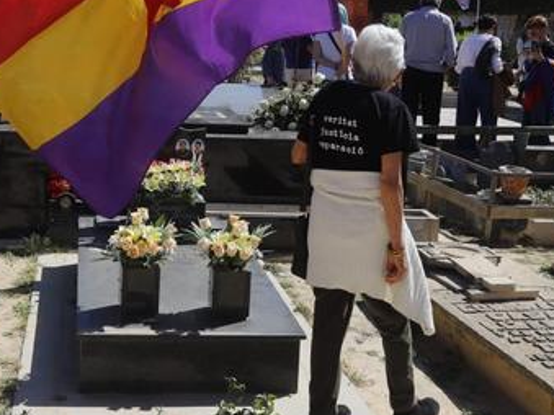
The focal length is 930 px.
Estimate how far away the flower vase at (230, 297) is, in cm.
548.4
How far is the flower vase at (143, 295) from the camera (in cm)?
556.2
